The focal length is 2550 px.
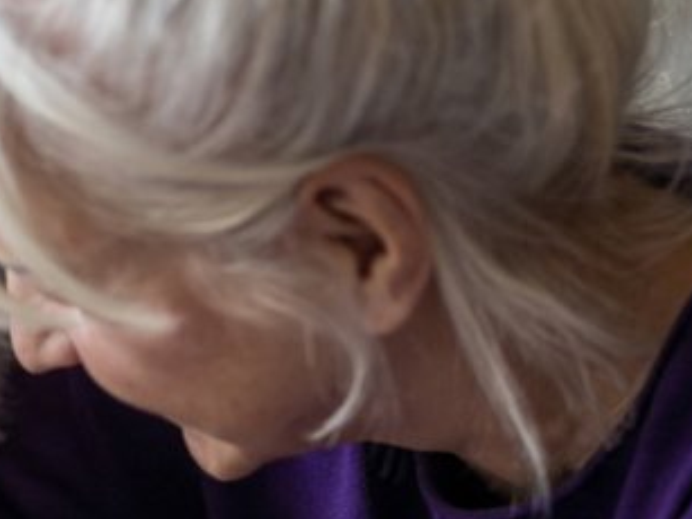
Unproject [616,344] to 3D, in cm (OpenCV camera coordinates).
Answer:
(11, 3, 106)

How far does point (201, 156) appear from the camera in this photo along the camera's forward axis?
3.14 feet

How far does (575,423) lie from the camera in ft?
3.58

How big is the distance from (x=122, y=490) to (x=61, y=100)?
17.9 inches

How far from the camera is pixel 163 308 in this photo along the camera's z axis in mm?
1004

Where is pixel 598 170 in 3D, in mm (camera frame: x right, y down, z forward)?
(99, -35, 1045)

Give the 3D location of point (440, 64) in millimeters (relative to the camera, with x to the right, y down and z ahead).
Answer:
(34, -72, 969)

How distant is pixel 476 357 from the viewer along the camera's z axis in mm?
1037

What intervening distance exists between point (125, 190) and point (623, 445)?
25cm

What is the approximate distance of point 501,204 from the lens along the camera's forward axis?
101 cm

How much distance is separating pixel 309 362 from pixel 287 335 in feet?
0.06

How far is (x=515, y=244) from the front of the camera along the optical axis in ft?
3.37

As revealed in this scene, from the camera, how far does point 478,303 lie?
1.02 meters

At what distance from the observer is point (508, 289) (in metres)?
1.02

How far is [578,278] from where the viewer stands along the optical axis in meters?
1.05
